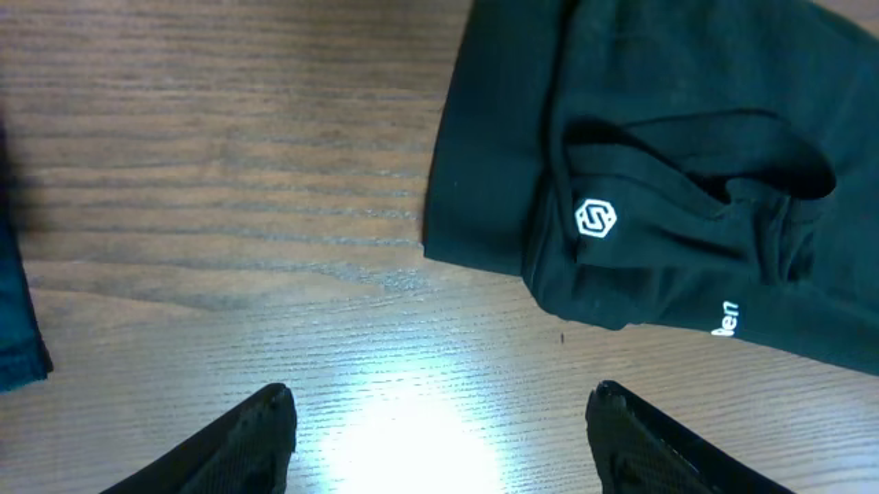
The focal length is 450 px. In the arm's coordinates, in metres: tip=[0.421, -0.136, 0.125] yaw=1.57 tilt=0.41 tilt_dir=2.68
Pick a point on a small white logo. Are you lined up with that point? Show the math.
Small white logo: pixel (596, 214)
Going straight down, the gripper lands at: (390, 292)
Gap right in the image: about 0.090 m
Gap up in the image: about 0.040 m
Image right, in the arm's axes = (cos(yaw), sin(yaw)) = (cos(1.57), sin(1.57)) = (0.001, 1.000)
Image up, in the arm's axes = (-sin(yaw), cos(yaw)) = (-1.000, 0.001)
Move = gap right * image right + gap up * image up = 0.090 * (0.001, 1.000) + 0.040 * (-1.000, 0.001) = (-0.040, 0.090) m
Target = tip + move = (0.421, -0.136) + (-0.040, 0.090) = (0.381, -0.046) m
Length of the move = sqrt((-0.040)^2 + 0.090^2) = 0.098 m
Lined up (within 0.02 m)? 0.098 >= 0.02, so no
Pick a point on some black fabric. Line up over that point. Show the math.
Black fabric: pixel (681, 110)
Going straight down, the gripper lands at: (390, 292)
Gap right in the image: about 0.149 m
Gap up in the image: about 0.094 m
Image right, in the arm's axes = (cos(yaw), sin(yaw)) = (cos(1.57), sin(1.57)) = (0.001, 1.000)
Image up, in the arm's axes = (-sin(yaw), cos(yaw)) = (-1.000, 0.001)
Move = gap right * image right + gap up * image up = 0.149 * (0.001, 1.000) + 0.094 * (-1.000, 0.001) = (-0.094, 0.149) m
Target = tip + move = (0.421, -0.136) + (-0.094, 0.149) = (0.327, 0.013) m
Length of the move = sqrt((-0.094)^2 + 0.149^2) = 0.176 m
Lined up to begin with (within 0.02 m)? 0.176 >= 0.02, so no
